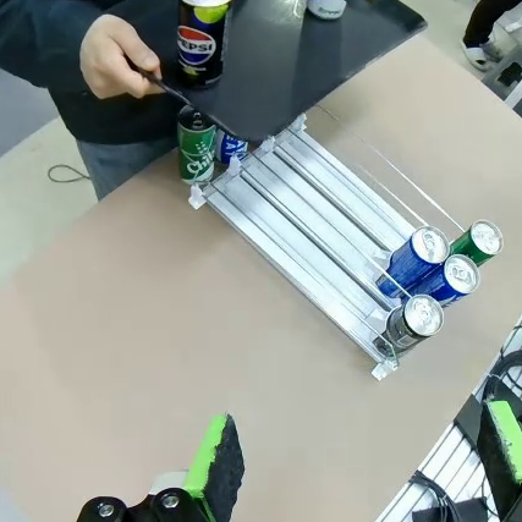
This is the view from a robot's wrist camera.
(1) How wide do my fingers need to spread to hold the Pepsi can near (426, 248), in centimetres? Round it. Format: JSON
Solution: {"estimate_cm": 5}
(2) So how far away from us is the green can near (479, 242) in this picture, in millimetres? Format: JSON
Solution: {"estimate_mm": 559}
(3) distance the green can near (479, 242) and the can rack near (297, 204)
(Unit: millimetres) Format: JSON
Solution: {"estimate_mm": 275}
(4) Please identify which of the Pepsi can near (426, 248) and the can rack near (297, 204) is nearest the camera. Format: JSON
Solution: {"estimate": "Pepsi can"}
